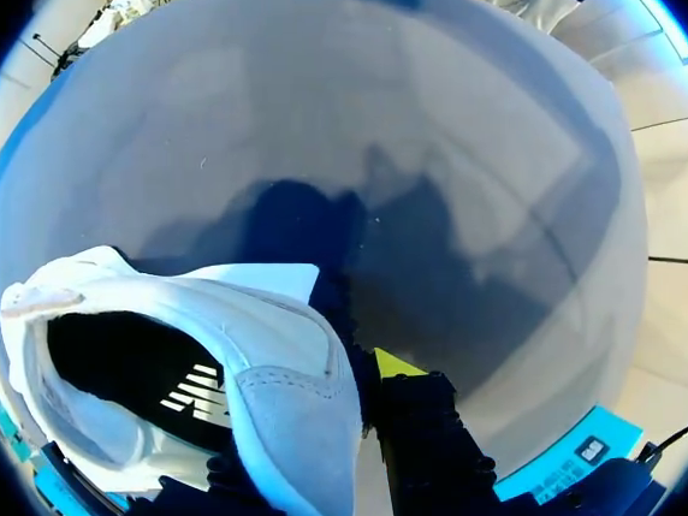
Input: How far does the camera sit from the point at (375, 35)?
Output: Around 5.6 inches.
Input: Give the depth of the point at (410, 321) relative to the camera.
Output: Around 6.3 inches.
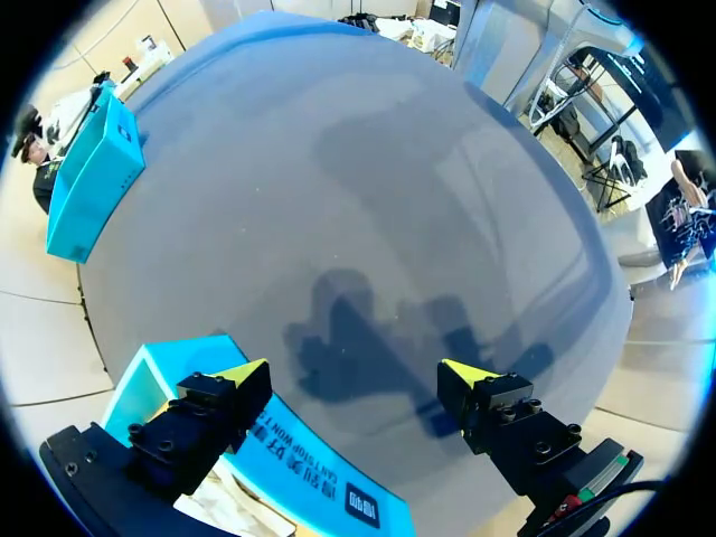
Input: How far does the camera sit from the point at (162, 293)?
Output: Around 10.6 inches.
Input: Give the depth of the point at (185, 153) relative to the camera.
Output: Around 12.1 inches.
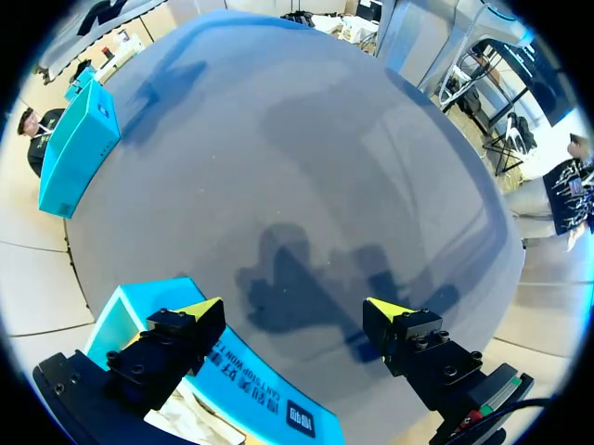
Input: How far does the camera sit from the point at (245, 260)?
Output: Around 10.6 inches.
Input: Give the depth of the point at (380, 200) relative to the camera.
Output: Around 11.1 inches.
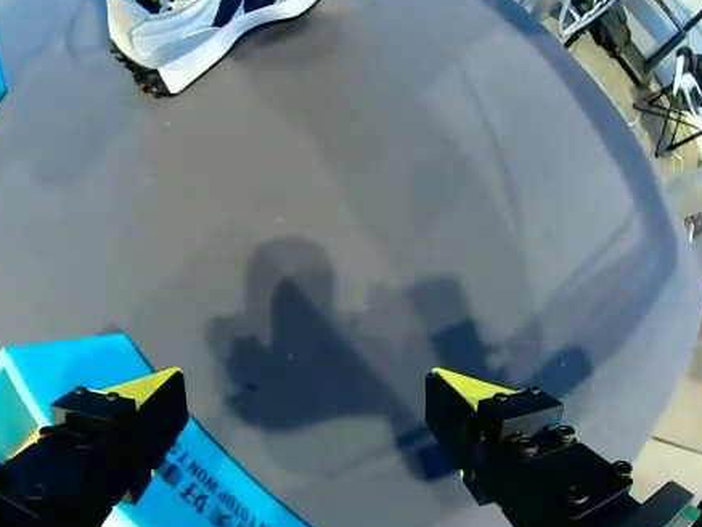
Input: How far does the camera sit from the point at (121, 334)?
Output: Around 9.5 inches.
Input: Give the depth of the point at (230, 58) relative to the camera.
Output: Around 11.1 inches.
